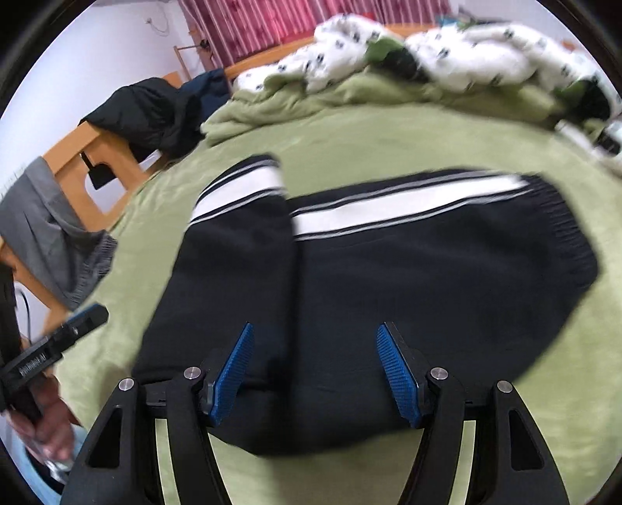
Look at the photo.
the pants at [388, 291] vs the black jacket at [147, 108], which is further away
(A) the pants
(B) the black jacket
B
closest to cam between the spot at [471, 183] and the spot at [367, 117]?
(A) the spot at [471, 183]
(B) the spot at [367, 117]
A
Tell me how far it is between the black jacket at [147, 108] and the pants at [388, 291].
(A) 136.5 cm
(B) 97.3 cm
B
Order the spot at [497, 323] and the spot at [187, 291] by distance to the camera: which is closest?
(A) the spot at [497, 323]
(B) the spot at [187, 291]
A
